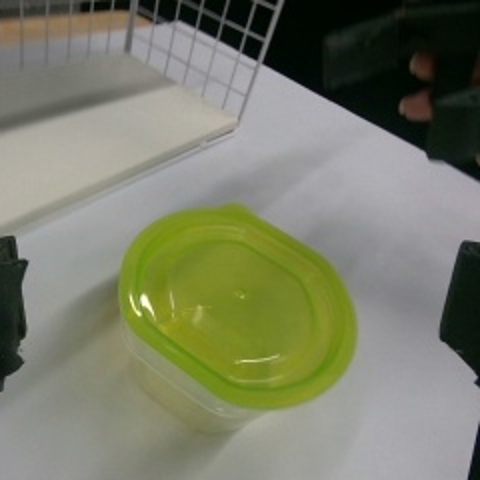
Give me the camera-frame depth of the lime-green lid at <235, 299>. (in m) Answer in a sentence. Seen from the camera, the lime-green lid at <235, 299> lies at a depth of 0.193 m.
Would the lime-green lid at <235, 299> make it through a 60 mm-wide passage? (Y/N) N
